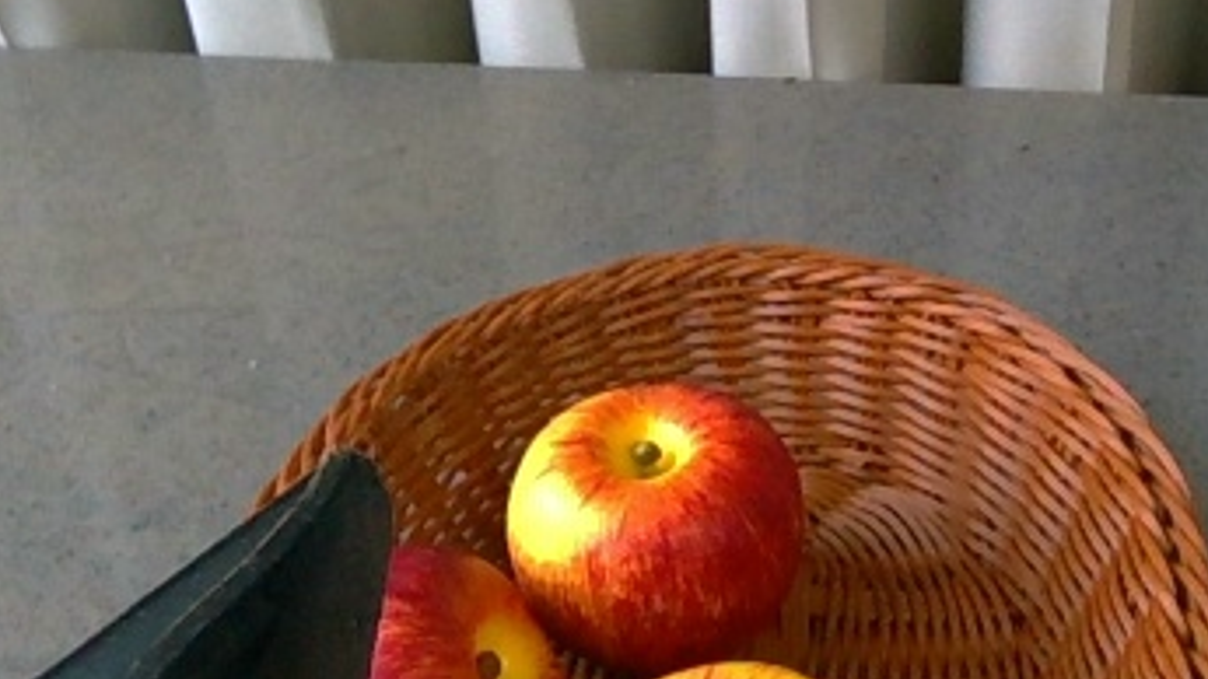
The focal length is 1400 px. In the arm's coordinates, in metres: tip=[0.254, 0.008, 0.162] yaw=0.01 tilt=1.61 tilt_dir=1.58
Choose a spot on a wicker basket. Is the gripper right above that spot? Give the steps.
Wicker basket: pixel (1006, 607)
Spot straight below the gripper: below the image
Gap right in the image ≈ 0.050 m
Gap up in the image ≈ 0.211 m
Image right, in the arm's axes = (cos(yaw), sin(yaw)) = (cos(0.01), sin(0.01)) = (1.000, 0.010)
Image up, in the arm's axes = (-sin(yaw), cos(yaw)) = (-0.010, 1.000)
Move = gap right × image right + gap up × image up = 0.050 × (1.000, 0.010) + 0.211 × (-0.010, 1.000) = (0.048, 0.211) m
Target = tip + move = (0.254, 0.008) + (0.048, 0.211) = (0.302, 0.219) m
Distance to move = √(0.048² + 0.211²) = 0.216 m
Lined up (within 0.02 m)? 0.216 ≥ 0.02, so no
